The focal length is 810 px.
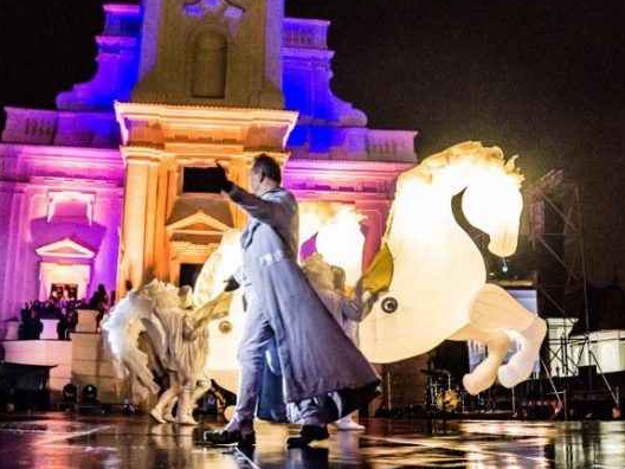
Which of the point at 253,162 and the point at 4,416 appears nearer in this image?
the point at 253,162

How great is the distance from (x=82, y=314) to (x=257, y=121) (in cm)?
937

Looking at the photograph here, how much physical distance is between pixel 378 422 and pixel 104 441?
21.3 ft

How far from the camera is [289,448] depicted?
4.64 metres

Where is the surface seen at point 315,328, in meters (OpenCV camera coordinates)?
(0.02, 0.54, 4.65)

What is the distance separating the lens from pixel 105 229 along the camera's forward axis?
27637 millimetres

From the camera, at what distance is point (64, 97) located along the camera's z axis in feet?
95.6

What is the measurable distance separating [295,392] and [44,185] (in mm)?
24914

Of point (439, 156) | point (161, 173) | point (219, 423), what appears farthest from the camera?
point (161, 173)

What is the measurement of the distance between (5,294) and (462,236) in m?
22.1

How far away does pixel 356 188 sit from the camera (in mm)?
28608

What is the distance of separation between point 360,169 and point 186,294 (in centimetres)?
1949

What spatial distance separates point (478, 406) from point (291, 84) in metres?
14.7

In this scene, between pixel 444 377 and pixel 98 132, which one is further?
pixel 98 132

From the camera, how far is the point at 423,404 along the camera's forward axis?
2191cm

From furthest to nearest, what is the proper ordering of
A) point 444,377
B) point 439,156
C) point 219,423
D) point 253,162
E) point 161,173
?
1. point 161,173
2. point 444,377
3. point 219,423
4. point 439,156
5. point 253,162

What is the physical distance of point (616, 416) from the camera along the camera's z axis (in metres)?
15.9

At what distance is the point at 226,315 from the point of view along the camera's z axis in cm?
873

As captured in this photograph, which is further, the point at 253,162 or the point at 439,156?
the point at 439,156

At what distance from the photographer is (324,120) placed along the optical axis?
96.8 ft

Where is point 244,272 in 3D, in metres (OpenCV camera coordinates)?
(-0.41, 0.23, 4.97)

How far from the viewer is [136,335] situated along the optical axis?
9629mm

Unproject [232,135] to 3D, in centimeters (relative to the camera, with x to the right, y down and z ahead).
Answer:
(-260, -323, 2643)
